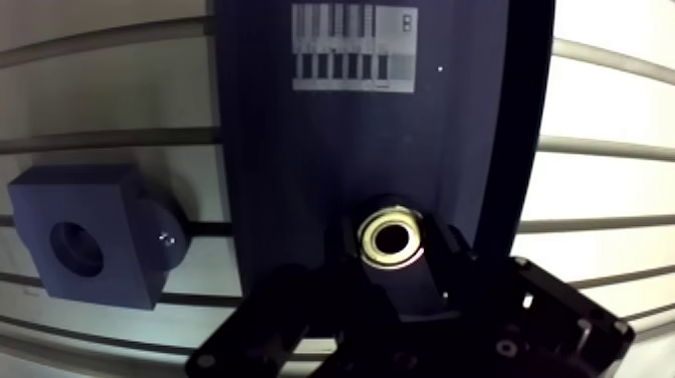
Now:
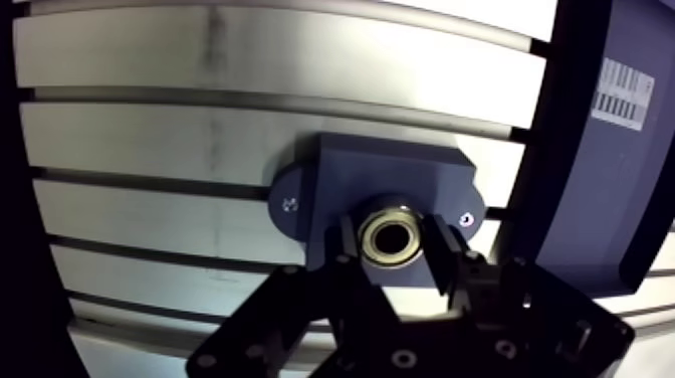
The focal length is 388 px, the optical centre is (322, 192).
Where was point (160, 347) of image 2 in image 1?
[18, 350]
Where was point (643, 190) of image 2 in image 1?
[461, 179]
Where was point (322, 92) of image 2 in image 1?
[22, 134]
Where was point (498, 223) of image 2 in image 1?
[224, 239]
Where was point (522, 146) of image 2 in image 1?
[213, 147]
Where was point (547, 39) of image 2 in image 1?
[201, 13]
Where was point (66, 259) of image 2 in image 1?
out of view
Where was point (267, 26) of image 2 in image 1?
out of view
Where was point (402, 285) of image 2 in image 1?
[117, 304]
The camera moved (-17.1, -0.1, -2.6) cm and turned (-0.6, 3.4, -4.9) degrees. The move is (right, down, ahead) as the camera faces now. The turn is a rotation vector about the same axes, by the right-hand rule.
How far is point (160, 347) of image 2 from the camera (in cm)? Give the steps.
Match in image 1: (18, 350)
Lens distortion: too large to triangulate
Estimated depth ≈ 24.8 cm
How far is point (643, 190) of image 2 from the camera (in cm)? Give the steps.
Match in image 1: (461, 179)
Lens distortion: too large to triangulate
Estimated depth ≈ 20.2 cm
